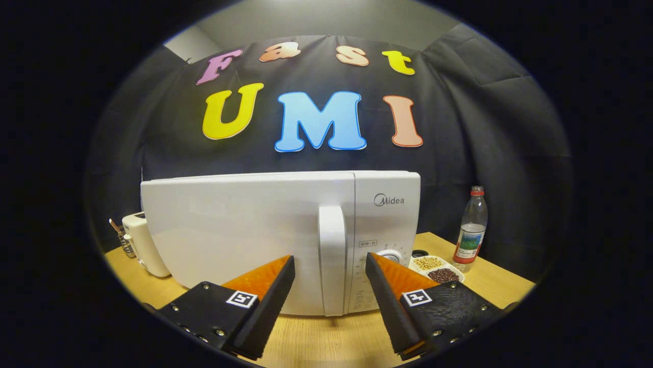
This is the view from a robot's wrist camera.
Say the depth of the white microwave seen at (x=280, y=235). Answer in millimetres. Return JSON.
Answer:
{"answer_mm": 140}
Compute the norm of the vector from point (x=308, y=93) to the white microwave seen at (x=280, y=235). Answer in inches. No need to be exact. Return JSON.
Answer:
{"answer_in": 26}
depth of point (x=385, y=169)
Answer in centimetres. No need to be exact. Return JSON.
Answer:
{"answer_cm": 61}
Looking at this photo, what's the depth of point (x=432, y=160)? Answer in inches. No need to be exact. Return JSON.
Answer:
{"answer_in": 25}
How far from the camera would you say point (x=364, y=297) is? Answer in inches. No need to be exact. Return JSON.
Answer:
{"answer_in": 6}
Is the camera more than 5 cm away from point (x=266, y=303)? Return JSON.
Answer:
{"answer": true}
